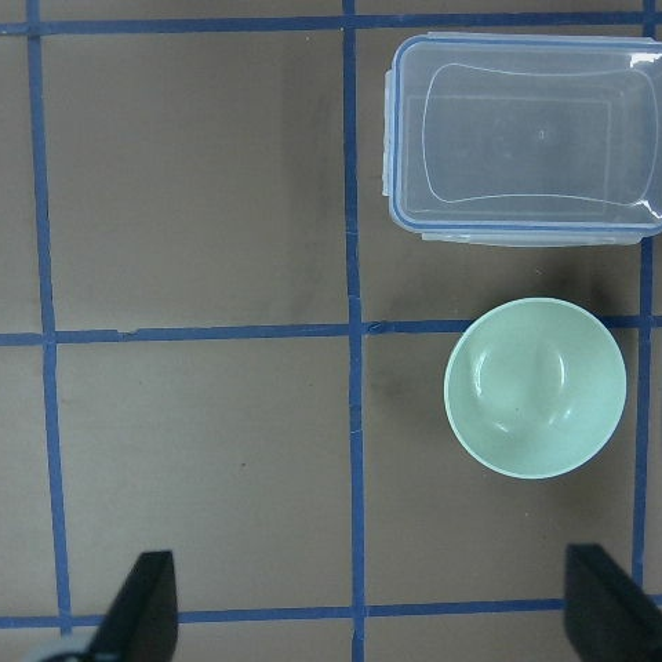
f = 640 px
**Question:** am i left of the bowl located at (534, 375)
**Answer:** yes

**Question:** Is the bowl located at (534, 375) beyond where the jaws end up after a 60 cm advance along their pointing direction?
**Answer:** no

